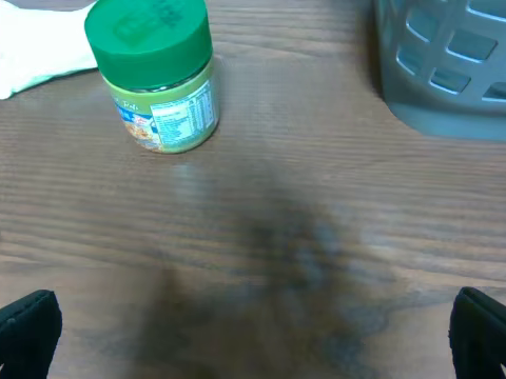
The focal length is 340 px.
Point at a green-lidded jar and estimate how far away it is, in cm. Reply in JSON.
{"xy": [149, 35], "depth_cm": 17.5}
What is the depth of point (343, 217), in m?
0.203
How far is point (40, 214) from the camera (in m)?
0.219
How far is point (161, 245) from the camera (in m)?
0.202
